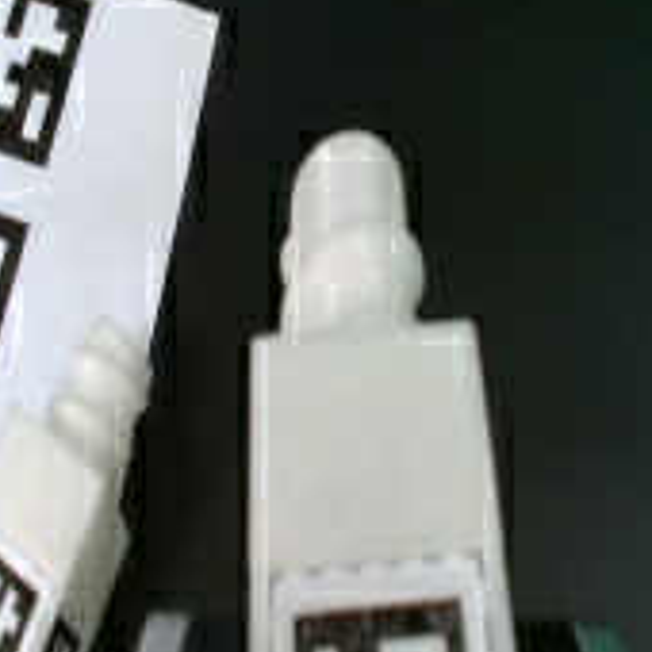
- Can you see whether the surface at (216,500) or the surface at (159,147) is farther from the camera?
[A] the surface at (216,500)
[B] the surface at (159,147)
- [B]
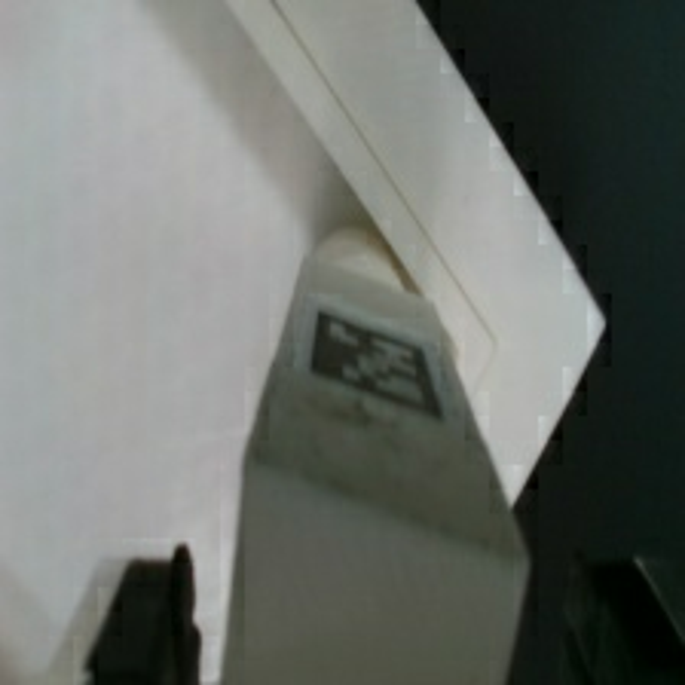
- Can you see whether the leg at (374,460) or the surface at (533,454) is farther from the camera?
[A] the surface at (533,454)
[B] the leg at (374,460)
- [A]
